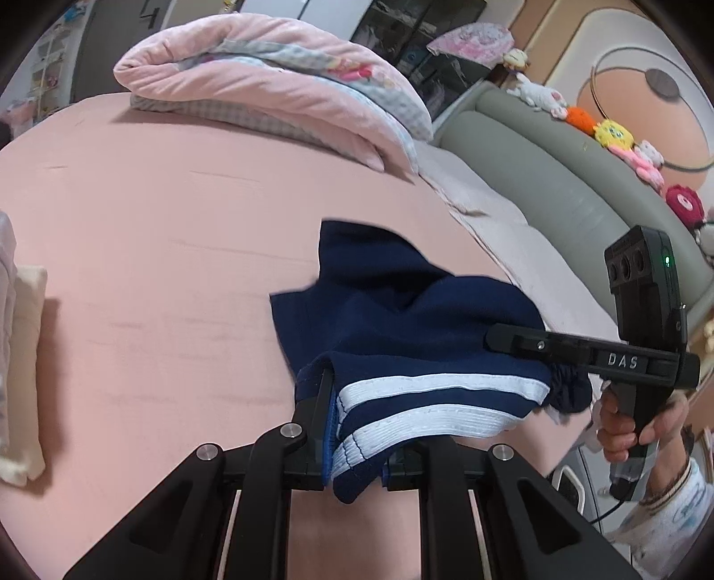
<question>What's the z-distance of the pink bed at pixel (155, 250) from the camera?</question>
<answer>approximately 25.2 centimetres</answer>
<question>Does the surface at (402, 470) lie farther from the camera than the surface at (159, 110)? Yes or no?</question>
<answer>no</answer>
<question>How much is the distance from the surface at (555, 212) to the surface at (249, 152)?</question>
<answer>approximately 106.1 centimetres</answer>
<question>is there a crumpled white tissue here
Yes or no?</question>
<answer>no</answer>
